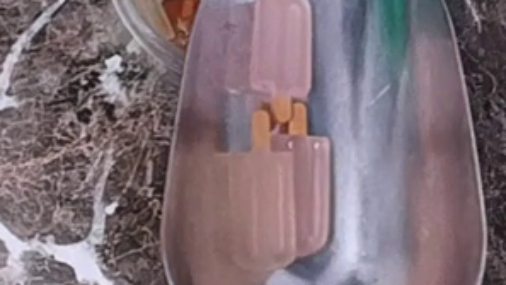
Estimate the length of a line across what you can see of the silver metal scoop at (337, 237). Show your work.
Physical size ~ 6.2 cm
Edges: (162, 237), (484, 237)
Size in the image = 484 - 162 = 322 px
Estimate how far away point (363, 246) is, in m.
0.110
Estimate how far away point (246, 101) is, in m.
0.122
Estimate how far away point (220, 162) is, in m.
0.113
